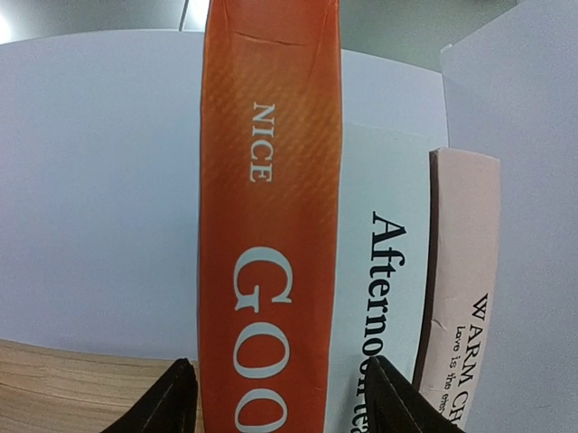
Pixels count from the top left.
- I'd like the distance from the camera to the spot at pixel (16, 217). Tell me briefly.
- Looks like 0.358m.
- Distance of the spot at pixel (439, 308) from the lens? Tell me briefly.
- 0.108m from the camera.
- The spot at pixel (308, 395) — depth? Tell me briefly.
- Looks like 0.084m.
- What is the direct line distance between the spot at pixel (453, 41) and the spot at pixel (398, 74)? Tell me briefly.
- ~0.297m
